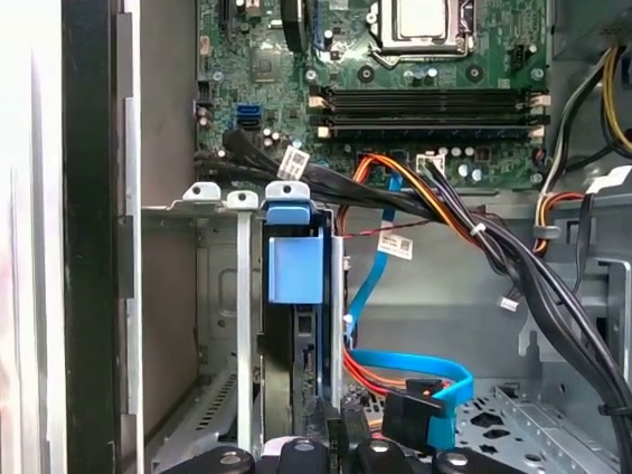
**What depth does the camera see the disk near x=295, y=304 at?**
Depth: 180 mm.

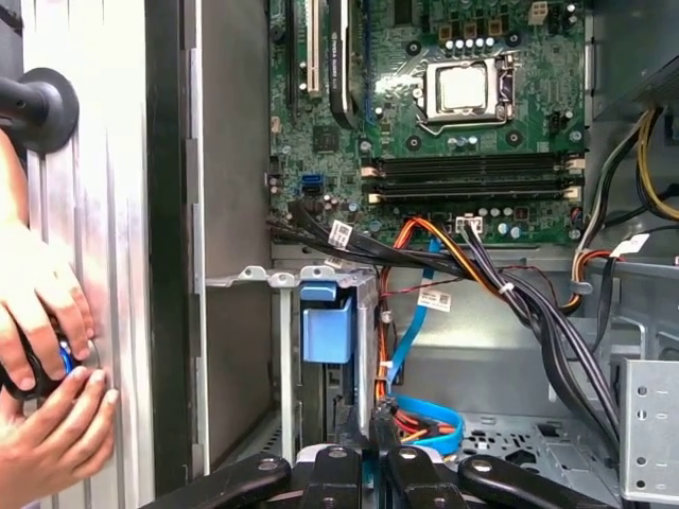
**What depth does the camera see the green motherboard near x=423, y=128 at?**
Depth: 328 mm.

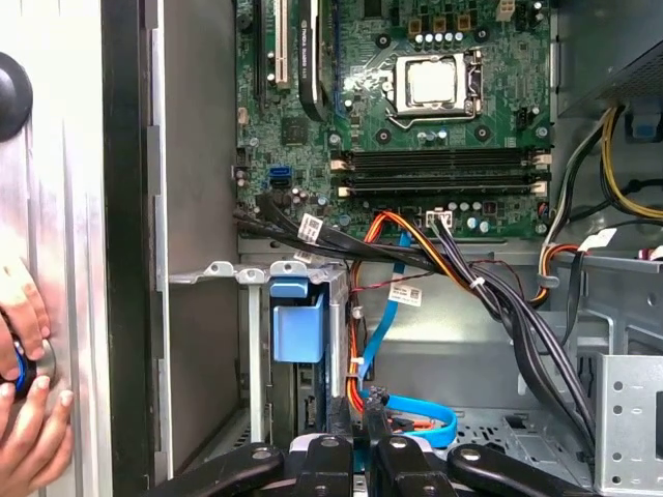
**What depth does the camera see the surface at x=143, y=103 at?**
Depth: 183 mm.

